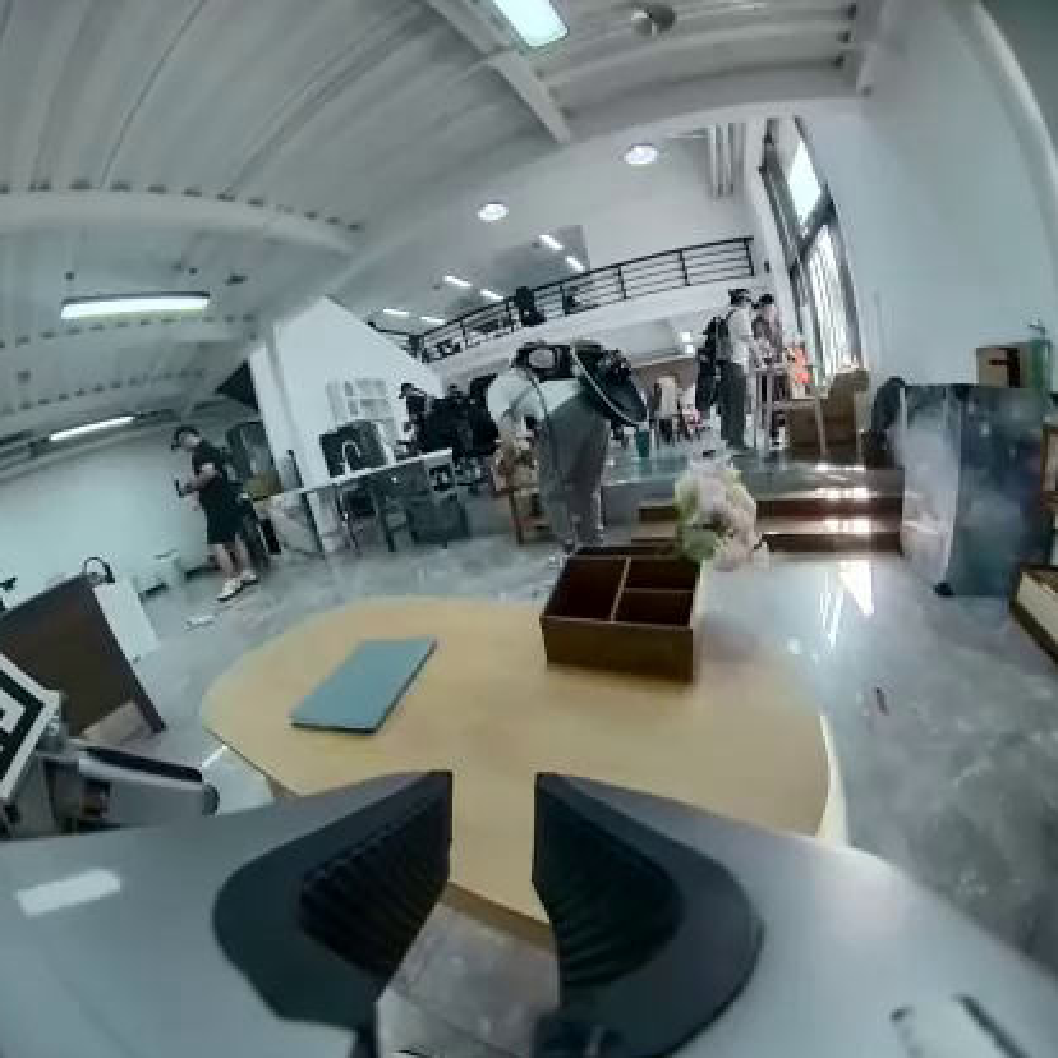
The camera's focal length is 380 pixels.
(1) What's the actual width across the wooden box located at 622,609? Reply in plain English.
Solution: The real-world width of the wooden box located at 622,609 is close to 19.3 cm.
